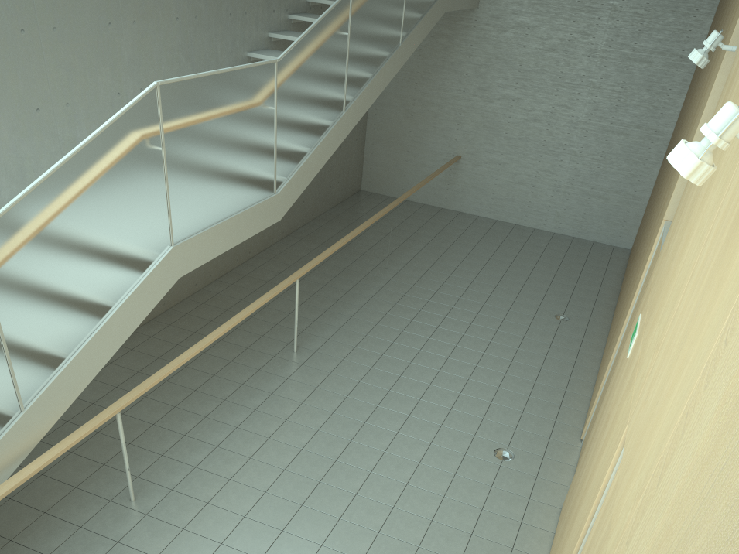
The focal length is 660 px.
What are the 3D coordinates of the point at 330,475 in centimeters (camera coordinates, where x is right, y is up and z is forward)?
(-32, -158, 520)

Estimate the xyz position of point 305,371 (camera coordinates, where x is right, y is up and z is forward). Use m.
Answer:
(-0.65, -0.93, 6.70)

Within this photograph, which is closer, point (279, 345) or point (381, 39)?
point (279, 345)

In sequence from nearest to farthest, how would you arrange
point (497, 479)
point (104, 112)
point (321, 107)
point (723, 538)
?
1. point (723, 538)
2. point (497, 479)
3. point (104, 112)
4. point (321, 107)

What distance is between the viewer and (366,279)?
9000 millimetres

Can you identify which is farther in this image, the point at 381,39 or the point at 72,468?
the point at 381,39

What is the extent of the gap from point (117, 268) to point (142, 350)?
2.59m

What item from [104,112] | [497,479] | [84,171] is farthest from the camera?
[104,112]

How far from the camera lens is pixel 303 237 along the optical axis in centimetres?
1018

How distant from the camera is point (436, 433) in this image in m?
5.91

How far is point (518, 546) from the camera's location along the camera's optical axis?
4.63 metres

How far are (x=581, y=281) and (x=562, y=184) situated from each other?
2.15 metres

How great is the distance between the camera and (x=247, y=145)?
567 cm

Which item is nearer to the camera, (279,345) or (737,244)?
(737,244)

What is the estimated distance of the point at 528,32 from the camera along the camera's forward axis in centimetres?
1090

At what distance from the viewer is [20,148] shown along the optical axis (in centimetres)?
554

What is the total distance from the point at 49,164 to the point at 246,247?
11.4 ft

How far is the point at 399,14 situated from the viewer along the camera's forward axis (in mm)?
8201

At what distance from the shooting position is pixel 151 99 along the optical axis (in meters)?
4.51

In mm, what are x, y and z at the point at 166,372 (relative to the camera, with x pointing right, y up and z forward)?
(-1492, -679, 4835)

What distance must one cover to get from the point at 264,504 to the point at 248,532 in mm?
326

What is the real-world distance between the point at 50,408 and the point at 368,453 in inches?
103

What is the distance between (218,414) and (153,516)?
1408 millimetres
